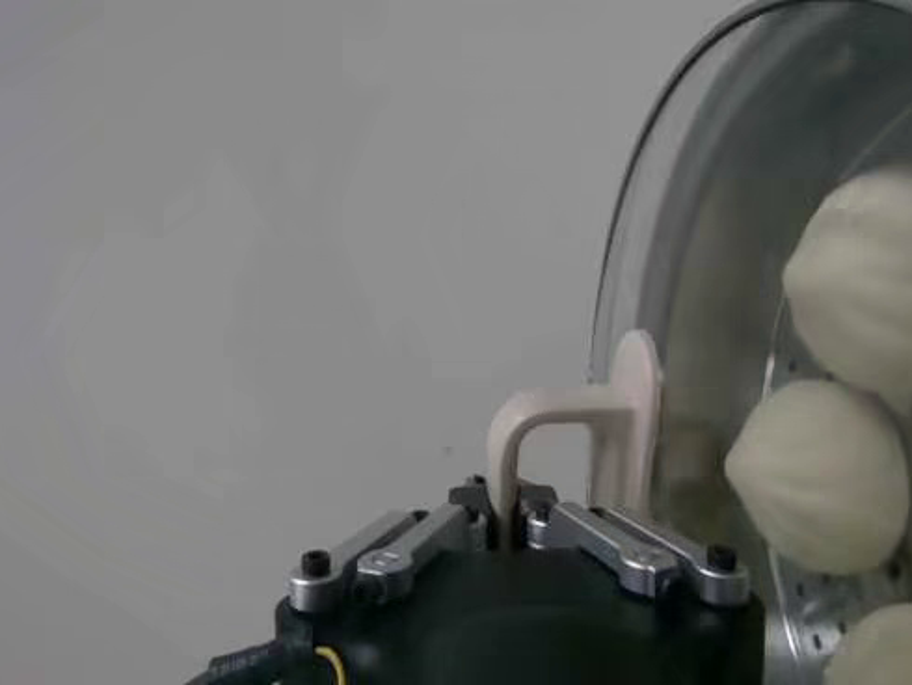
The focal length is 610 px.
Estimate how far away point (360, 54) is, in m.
0.46
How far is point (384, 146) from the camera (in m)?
0.47
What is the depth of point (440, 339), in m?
0.48
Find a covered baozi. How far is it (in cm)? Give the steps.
Location: (816, 460)
Edge pixels: (754, 523), (896, 435)
Size in pixels = sqrt((896 - 754)^2 + (523 - 435)^2) = 167 px
Real size: about 6.2 cm
Distance from the camera = focal length * real size / size in pixels = 610 * 6.2 / 167 = 22.6 cm
